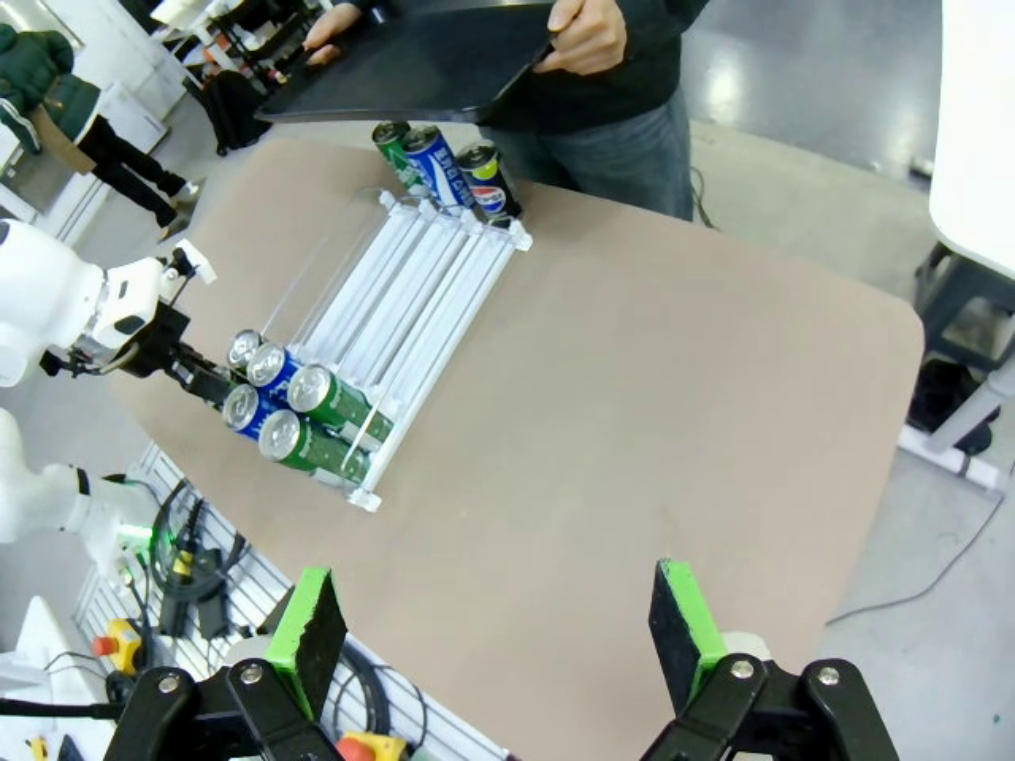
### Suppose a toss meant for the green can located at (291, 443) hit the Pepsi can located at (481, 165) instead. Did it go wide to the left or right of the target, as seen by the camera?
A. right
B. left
A

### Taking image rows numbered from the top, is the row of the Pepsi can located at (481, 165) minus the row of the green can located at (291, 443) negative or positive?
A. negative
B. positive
A

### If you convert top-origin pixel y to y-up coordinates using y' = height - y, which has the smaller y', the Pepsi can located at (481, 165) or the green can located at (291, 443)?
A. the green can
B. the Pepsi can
A

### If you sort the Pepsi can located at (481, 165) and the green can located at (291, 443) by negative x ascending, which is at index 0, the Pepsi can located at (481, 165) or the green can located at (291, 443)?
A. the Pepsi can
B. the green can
A

